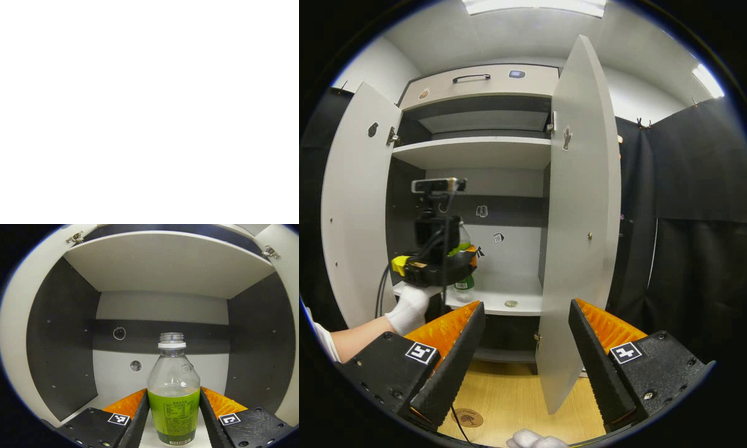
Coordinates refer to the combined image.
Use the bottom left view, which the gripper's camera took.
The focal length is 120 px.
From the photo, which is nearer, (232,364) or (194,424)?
(194,424)

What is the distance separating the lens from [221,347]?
33.9 centimetres

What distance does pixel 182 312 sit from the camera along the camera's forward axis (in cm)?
34.9

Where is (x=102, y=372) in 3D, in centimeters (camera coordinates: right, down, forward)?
(-16.2, 13.0, 35.6)

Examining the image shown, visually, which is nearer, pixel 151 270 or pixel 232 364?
pixel 151 270

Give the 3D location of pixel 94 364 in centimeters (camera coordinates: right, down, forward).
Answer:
(-18.7, 10.5, 35.7)

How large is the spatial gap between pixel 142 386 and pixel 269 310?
1.386ft

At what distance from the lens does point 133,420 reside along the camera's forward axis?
75 millimetres

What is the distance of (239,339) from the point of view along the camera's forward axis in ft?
0.92

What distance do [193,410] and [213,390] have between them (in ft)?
1.02

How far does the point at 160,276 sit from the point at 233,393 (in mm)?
452

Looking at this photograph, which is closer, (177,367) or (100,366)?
(177,367)

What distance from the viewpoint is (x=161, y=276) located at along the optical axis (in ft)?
0.87

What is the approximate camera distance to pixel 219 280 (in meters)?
0.24

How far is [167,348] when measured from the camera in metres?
0.12

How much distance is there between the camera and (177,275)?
251 mm

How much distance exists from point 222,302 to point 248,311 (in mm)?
122
